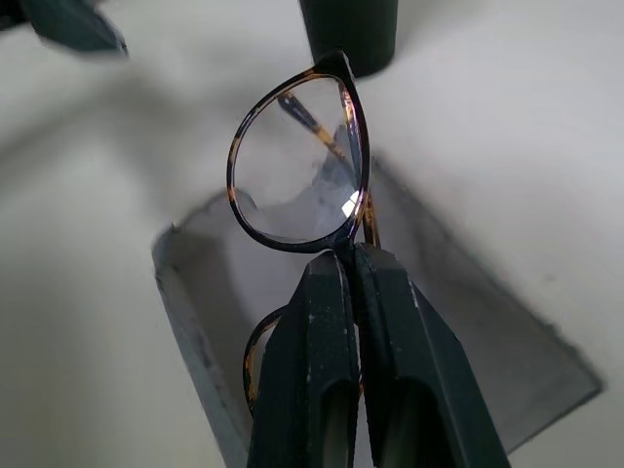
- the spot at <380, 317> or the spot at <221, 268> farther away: the spot at <221, 268>
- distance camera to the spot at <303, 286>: 3 inches
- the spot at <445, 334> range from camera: 3 inches
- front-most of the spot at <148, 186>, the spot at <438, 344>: the spot at <438, 344>
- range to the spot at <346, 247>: 4 inches
